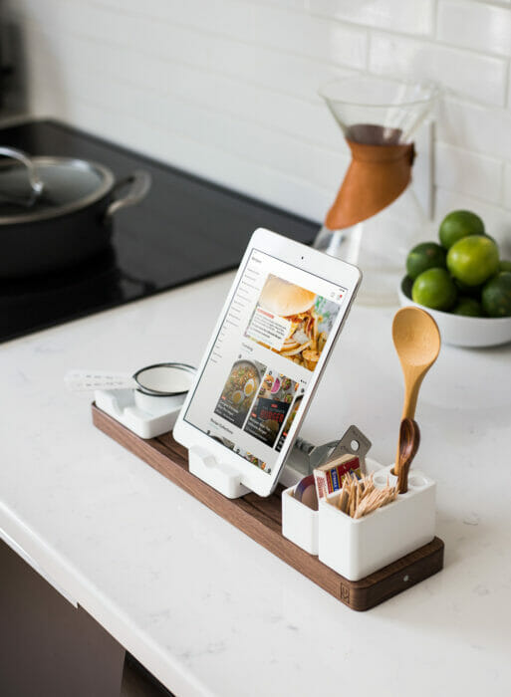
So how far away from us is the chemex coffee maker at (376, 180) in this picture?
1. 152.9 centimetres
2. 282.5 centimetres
1
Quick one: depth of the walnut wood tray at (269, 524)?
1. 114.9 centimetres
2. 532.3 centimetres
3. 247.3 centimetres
1
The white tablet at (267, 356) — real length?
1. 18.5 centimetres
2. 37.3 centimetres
1
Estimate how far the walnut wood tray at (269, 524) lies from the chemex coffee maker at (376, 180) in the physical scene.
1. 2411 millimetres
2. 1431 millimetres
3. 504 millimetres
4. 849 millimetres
3
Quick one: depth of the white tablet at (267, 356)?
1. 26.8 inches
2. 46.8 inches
2
